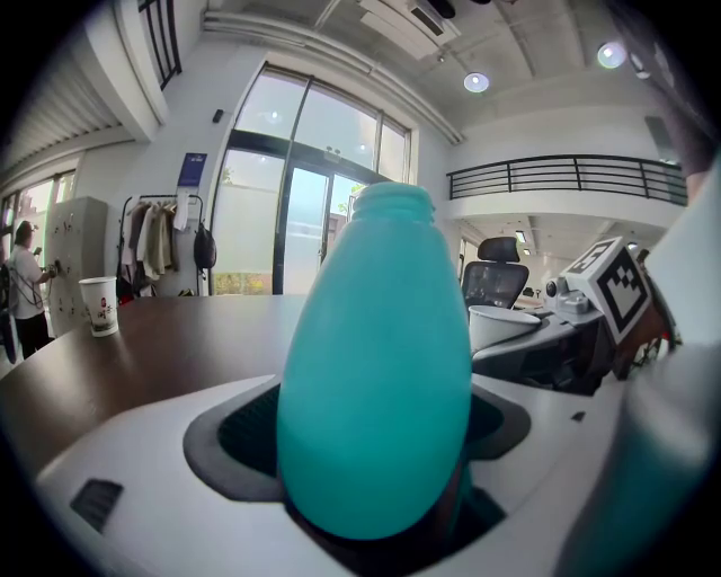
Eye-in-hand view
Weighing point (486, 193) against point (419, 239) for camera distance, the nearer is point (419, 239).
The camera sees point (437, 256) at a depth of 7cm.
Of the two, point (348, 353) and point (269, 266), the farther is point (269, 266).
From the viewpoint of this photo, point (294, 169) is 220cm away.
